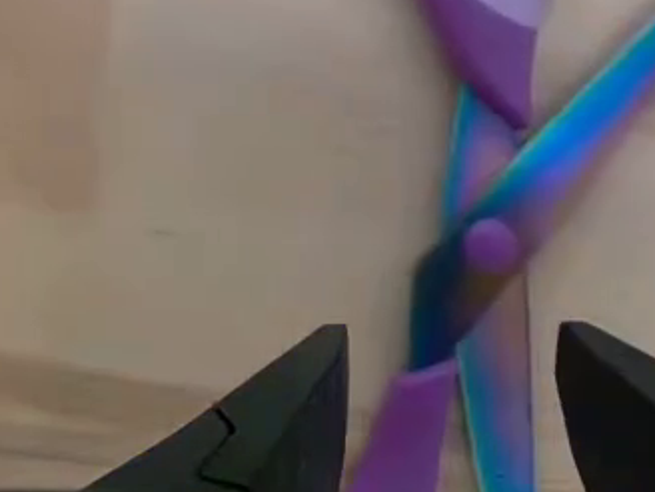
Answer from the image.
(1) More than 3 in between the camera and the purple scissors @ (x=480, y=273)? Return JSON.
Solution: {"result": true}
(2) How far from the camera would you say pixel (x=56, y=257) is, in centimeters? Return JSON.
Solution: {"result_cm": 13.8}
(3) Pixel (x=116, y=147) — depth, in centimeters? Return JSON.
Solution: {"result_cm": 13.4}
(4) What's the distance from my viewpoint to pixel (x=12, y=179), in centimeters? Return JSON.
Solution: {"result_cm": 13.7}
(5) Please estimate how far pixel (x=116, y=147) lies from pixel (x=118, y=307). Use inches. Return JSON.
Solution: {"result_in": 1.3}
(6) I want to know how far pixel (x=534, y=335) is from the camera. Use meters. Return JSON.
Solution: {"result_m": 0.129}
